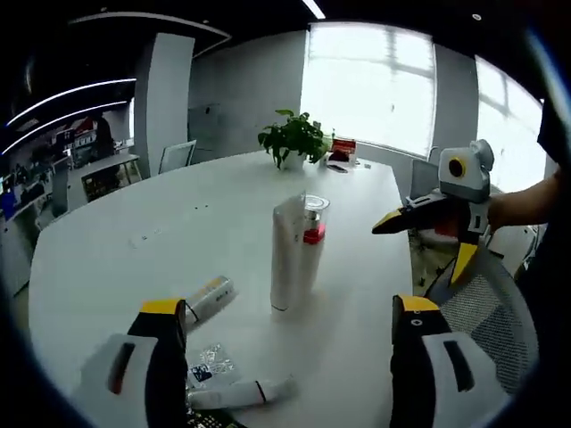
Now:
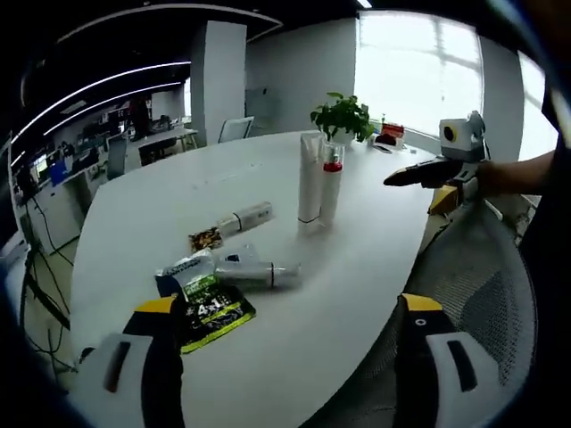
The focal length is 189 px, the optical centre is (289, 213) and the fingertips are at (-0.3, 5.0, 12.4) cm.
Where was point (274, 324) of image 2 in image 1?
out of view
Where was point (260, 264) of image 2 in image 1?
[242, 387]
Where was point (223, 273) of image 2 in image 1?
[201, 405]
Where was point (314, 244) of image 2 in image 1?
[294, 332]
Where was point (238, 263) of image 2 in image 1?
[213, 387]
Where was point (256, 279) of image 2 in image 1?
[242, 406]
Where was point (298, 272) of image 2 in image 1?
[291, 385]
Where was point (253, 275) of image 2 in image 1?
[239, 404]
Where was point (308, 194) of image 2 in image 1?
[285, 280]
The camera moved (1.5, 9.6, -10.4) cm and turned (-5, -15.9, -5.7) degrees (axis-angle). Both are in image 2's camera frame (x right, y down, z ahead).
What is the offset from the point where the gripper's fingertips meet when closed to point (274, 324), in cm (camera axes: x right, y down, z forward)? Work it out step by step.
Match in image 1: out of view, so can't triangulate
Estimated depth ≈ 21.1 cm
Right of the camera ≈ -2.0 cm
Down from the camera ≈ 14.2 cm
From the fingertips = (right, down, depth) − fingertips = (-2.0, 14.2, 21.1) − (-0.3, 5.0, 12.4) = (-1.7, 9.2, 8.7) cm
Between the fingers? no
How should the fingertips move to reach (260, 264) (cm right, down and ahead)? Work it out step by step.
Match in image 1: (242, 387)
Lens distortion: too large to triangulate
Estimated depth ≈ 25.7 cm
Right of the camera ≈ -4.1 cm
Down from the camera ≈ 7.2 cm
From the fingertips = (right, down, depth) − fingertips = (-4.1, 7.2, 25.7) − (-0.3, 5.0, 12.4) = (-3.8, 2.2, 13.3) cm
Between the fingers? no
